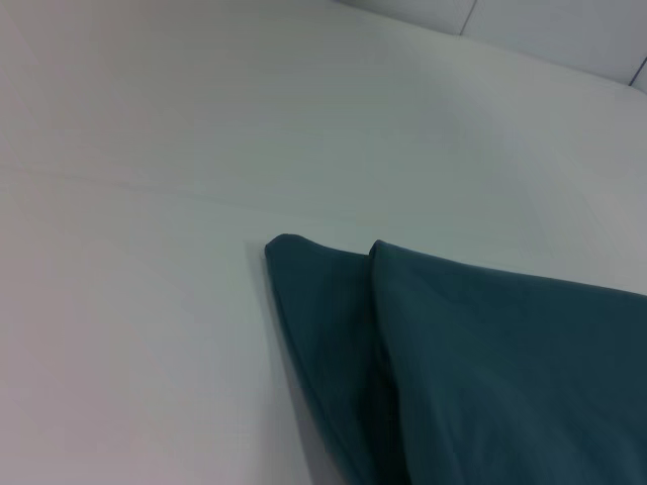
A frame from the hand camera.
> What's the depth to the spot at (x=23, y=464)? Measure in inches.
7.8
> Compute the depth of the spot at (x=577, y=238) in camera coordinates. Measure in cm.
49.0
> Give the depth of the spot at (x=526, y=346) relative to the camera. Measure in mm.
349
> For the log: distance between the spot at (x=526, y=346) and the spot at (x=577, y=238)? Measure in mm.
177
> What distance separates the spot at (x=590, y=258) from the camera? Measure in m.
0.467
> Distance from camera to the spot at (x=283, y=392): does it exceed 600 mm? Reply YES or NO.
NO
